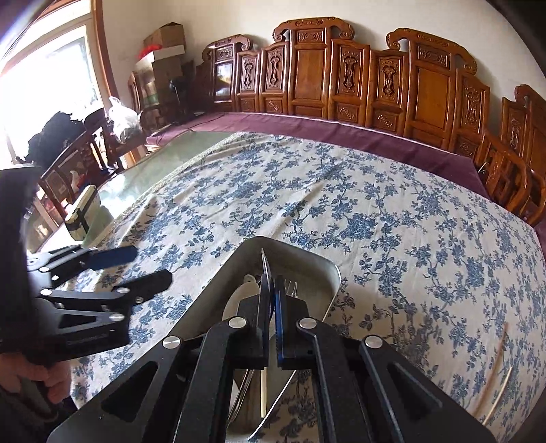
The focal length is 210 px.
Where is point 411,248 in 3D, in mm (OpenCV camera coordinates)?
(214, 29, 272)

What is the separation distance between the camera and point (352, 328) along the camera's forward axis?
209 mm

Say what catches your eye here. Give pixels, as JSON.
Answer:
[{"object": "thin metal utensil", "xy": [266, 269]}]

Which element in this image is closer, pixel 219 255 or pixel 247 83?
pixel 219 255

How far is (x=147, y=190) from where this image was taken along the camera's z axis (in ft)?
1.536

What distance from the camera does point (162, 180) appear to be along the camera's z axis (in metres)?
0.500

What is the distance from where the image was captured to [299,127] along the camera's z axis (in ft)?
3.137

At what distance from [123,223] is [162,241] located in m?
0.157

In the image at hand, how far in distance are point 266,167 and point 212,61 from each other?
4.927 ft

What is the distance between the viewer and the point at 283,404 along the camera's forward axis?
15.8 cm

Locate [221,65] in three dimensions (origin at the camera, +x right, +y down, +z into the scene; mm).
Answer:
(-383, -1269, 1220)

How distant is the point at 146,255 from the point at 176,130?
1.205 m

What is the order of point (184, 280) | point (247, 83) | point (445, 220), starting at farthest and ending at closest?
point (247, 83)
point (445, 220)
point (184, 280)

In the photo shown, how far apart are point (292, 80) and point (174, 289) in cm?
128.4

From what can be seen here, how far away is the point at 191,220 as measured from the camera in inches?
14.48

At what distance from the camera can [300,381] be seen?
17.5cm

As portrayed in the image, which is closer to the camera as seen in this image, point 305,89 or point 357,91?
point 357,91

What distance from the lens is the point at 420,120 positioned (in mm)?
758
